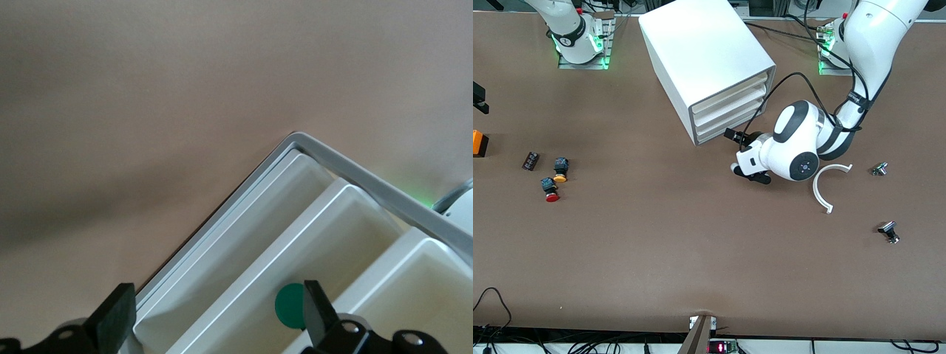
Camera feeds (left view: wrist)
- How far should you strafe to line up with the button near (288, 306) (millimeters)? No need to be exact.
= right by 56
